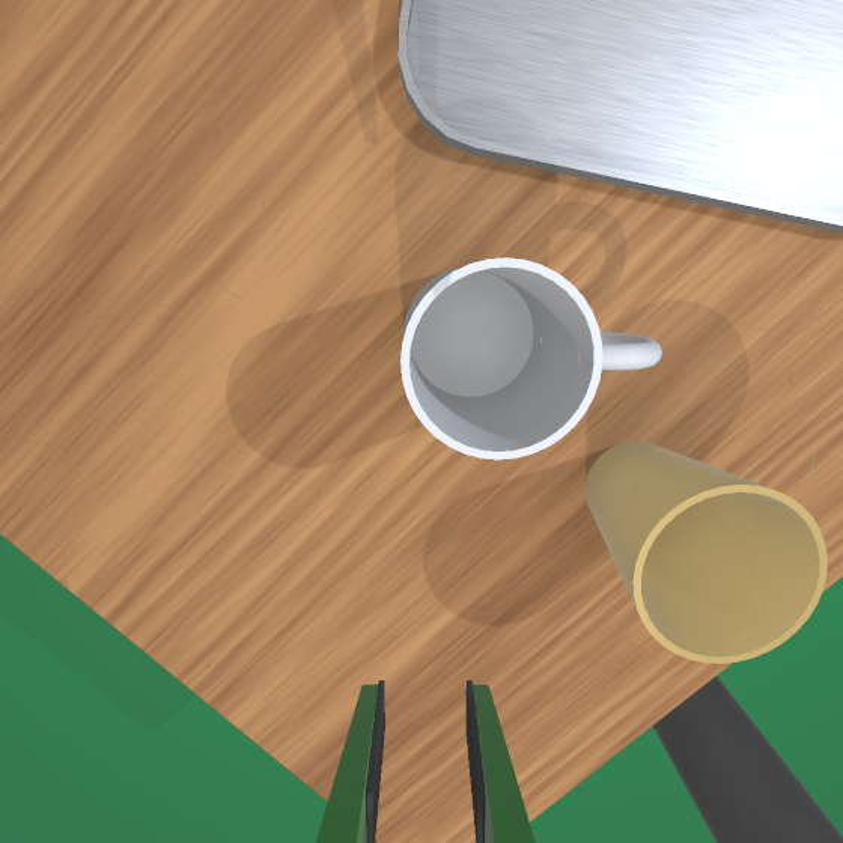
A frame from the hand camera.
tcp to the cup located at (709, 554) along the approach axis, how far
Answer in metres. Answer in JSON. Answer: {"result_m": 0.169}
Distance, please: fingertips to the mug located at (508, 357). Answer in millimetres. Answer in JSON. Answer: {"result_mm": 219}
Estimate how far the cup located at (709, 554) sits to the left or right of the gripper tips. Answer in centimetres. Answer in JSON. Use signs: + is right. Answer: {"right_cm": 13.7}
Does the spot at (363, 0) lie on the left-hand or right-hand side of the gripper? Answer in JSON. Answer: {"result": "left"}
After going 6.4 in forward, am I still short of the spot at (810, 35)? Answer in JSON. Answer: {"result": true}
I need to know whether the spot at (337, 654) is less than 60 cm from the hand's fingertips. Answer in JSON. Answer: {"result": true}
